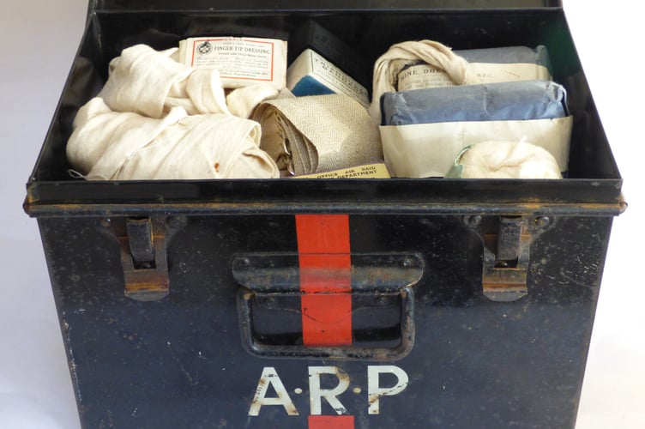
Q: What's the depth to the crumpled white cloth at pixel x=168, y=123 (cm)? Roughly is fine. Say it as you would aloud.
A: Eighty-eight centimetres.
Q: Say the depth of the blue-grey wrapped packet at pixel x=475, y=103. [cm] Roughly is fine. Say it as you would aloud.
A: Ninety-one centimetres.
Q: The spot at pixel x=248, y=27 vs the metal carrying handle: is the first one farther from the camera? Answer yes or no.
A: Yes.
Q: Any idea how far the crumpled white cloth at pixel x=168, y=123 is from the blue-grey wrapped packet at pixel x=475, y=103 (cm)? Roughly is fine. Say it as you would aloud.
A: Eighteen centimetres.
Q: So is the spot at pixel x=224, y=308 further from the camera than 50 centimetres, would you say? Answer yes or no.
A: Yes.
Q: Range to the spot at pixel x=164, y=102 (cm)? Roughly is fine. Say it as you would aloud.
A: Ninety-two centimetres.
